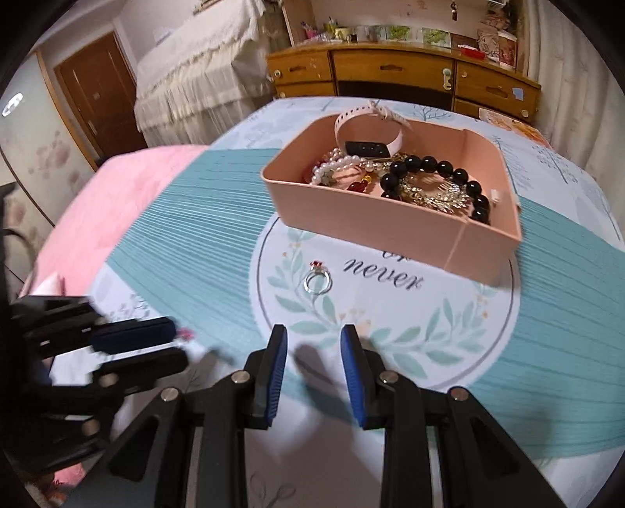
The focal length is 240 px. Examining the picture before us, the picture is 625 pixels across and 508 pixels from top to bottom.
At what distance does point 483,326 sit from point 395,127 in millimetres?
190

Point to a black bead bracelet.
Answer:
[438, 168]

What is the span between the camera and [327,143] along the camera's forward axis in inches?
8.68

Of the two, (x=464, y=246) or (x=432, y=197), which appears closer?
(x=464, y=246)

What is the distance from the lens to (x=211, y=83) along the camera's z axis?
3.003 feet

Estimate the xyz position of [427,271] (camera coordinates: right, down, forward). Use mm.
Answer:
(76, 1, 147)

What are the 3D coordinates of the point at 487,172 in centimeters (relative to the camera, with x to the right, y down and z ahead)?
(15.4, -8.6, 15.7)

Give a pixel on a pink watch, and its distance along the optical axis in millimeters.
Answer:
(367, 129), 208 millimeters

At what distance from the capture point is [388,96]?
755mm

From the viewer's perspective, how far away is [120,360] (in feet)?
0.276

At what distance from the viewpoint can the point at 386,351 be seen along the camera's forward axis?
12.5 cm

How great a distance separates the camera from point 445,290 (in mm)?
137

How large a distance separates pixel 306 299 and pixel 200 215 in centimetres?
16.0

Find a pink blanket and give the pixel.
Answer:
(109, 211)

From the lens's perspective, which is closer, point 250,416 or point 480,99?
point 250,416

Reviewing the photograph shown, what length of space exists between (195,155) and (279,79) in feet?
2.126

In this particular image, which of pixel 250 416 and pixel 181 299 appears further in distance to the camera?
pixel 181 299

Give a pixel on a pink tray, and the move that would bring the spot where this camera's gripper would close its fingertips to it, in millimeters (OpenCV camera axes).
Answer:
(375, 231), offset (39, -61, 20)

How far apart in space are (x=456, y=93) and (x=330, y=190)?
0.921 m

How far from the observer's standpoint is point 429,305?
134 millimetres

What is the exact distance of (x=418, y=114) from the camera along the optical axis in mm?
279
